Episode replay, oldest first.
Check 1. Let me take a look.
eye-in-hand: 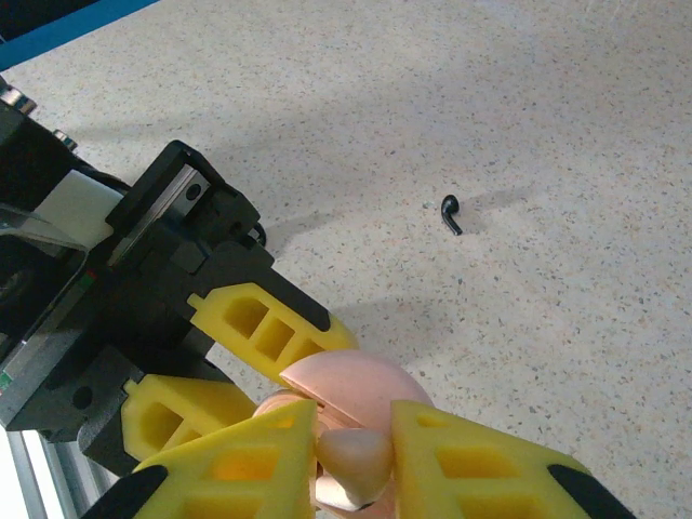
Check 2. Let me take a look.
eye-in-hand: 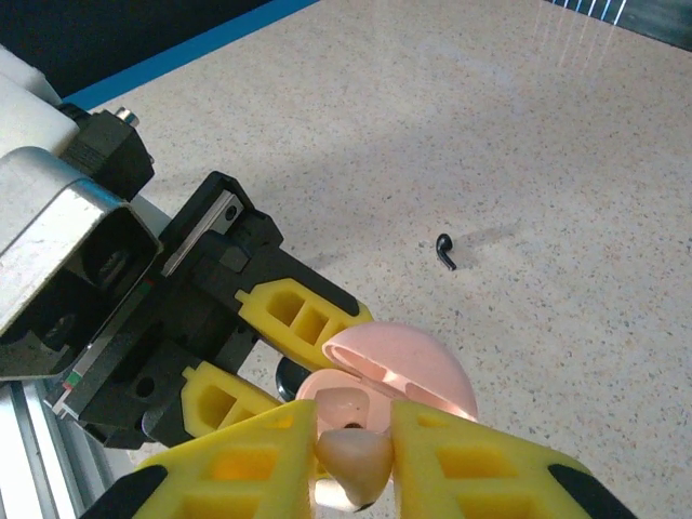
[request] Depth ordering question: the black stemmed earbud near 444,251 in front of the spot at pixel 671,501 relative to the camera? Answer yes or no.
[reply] no
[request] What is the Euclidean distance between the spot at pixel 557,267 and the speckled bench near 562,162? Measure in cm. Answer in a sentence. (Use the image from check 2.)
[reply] From the spot at pixel 557,267 to the speckled bench near 562,162 it is 12.7 cm.
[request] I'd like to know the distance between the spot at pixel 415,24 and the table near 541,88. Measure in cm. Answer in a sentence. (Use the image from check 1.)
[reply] Between the spot at pixel 415,24 and the table near 541,88, the distance is 16.0 cm.
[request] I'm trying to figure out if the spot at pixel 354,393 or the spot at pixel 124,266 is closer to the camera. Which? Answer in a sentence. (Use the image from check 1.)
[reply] Of the two, the spot at pixel 354,393 and the spot at pixel 124,266, the one nearest the camera is the spot at pixel 354,393.
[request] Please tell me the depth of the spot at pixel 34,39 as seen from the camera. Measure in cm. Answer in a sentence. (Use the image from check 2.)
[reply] From the lens, the spot at pixel 34,39 is about 54.6 cm away.
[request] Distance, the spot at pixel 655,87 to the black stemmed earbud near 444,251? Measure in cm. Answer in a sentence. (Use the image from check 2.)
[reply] The segment joining the spot at pixel 655,87 and the black stemmed earbud near 444,251 has a length of 33.0 cm.
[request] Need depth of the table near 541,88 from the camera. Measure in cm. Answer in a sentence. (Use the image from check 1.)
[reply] The range from the camera to the table near 541,88 is 40.0 cm.
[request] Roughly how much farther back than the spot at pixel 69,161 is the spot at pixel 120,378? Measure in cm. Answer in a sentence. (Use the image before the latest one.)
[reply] Behind the spot at pixel 69,161, at a greater camera distance, sits the spot at pixel 120,378, by 2.6 cm.
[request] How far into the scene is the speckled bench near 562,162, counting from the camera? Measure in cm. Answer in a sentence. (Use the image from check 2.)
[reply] The estimated depth of the speckled bench near 562,162 from the camera is 41.3 cm.
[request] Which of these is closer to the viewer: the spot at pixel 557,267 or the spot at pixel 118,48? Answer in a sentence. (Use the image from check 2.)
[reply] For the spot at pixel 557,267 versus the spot at pixel 118,48, closer to the camera is the spot at pixel 557,267.
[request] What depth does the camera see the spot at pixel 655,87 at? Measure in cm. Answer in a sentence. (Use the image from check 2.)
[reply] The distance between the lens and the spot at pixel 655,87 is 46.1 cm.
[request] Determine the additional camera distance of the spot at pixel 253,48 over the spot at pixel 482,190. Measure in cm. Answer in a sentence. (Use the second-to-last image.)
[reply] The range offset of the spot at pixel 253,48 beyond the spot at pixel 482,190 is 12.1 cm.
